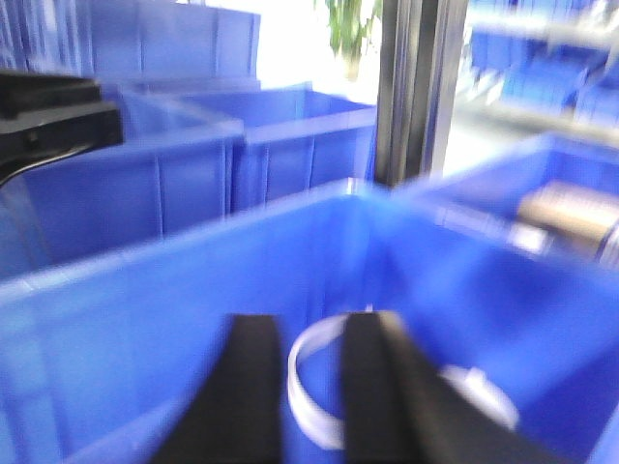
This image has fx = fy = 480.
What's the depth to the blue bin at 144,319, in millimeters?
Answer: 371 mm.
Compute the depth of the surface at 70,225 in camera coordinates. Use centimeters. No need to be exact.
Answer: 53 cm.
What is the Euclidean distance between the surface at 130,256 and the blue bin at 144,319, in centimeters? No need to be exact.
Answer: 5 cm.
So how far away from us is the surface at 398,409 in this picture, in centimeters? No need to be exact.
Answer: 8 cm.
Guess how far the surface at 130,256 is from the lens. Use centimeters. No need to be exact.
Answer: 35 cm.
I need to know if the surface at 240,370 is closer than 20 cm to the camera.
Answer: Yes.
